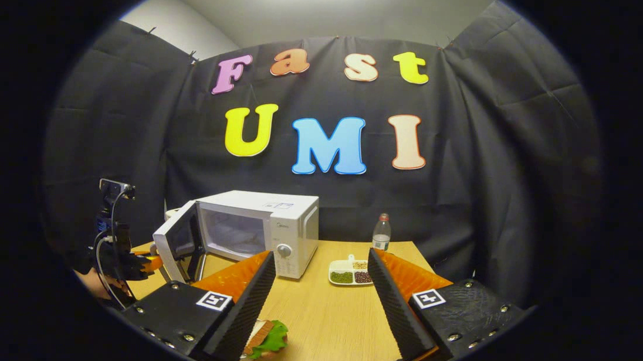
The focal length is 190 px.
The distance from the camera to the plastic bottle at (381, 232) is 578 mm.
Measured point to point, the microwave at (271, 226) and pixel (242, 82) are 983 mm apart.
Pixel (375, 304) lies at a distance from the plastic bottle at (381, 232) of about 274 mm.
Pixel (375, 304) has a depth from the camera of 366 mm.
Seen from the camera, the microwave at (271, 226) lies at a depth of 487 mm.
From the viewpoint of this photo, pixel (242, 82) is 919 mm away.
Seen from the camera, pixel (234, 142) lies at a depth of 928 mm.
